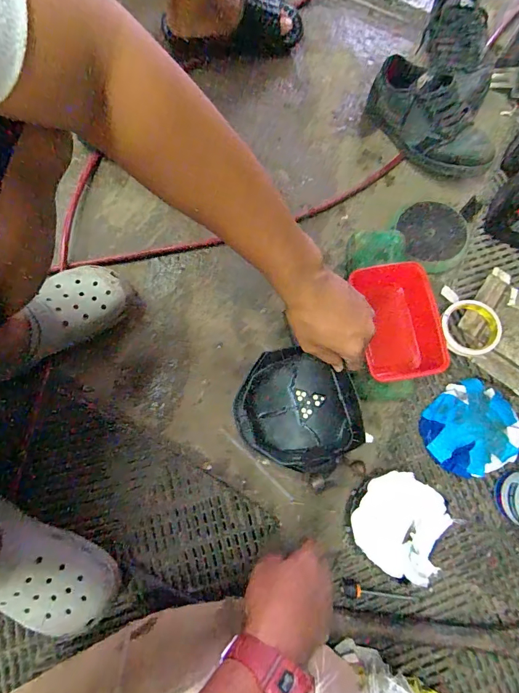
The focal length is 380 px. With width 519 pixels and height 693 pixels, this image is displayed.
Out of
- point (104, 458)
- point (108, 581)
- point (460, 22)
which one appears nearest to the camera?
point (108, 581)

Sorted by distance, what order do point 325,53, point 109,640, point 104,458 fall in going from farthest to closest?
point 325,53
point 104,458
point 109,640

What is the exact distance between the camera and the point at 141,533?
0.568 m

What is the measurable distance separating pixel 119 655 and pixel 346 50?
1.096 metres

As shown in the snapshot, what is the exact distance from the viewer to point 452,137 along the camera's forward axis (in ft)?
2.215

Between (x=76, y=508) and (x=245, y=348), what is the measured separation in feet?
1.162

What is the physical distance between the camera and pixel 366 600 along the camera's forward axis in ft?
1.790

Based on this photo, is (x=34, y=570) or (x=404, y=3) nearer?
(x=34, y=570)

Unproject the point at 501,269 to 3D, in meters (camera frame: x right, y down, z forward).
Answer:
(0.425, -0.135, 0.666)

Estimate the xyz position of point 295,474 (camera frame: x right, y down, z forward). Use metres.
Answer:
(0.057, 0.202, 0.602)

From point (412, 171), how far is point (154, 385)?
2.055ft

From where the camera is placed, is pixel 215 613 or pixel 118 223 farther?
pixel 118 223

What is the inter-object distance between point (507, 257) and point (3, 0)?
2.458ft

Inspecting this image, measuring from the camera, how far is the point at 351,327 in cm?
40.3

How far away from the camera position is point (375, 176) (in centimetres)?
72.9

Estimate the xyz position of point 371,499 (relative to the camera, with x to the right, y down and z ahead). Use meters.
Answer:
(0.158, 0.215, 0.534)

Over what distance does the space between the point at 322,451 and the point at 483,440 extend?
10.24 inches

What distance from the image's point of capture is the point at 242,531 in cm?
57.3

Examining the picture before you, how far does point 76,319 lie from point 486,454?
67.0 centimetres

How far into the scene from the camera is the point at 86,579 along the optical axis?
1.666 ft

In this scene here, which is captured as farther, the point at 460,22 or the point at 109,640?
the point at 460,22

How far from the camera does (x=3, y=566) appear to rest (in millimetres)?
486

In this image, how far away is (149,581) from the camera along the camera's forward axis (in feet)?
1.810
